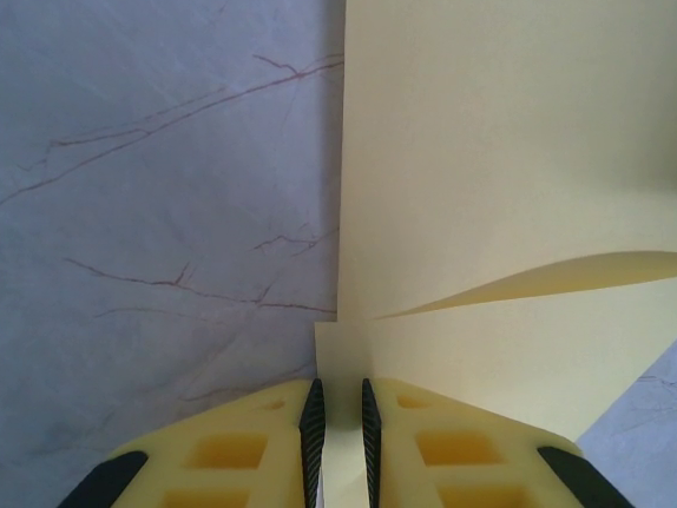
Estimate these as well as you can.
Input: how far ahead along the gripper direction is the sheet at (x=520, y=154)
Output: 2.4 centimeters
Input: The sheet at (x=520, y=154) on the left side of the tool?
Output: No
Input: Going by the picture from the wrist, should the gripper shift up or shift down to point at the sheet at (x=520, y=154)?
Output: Up
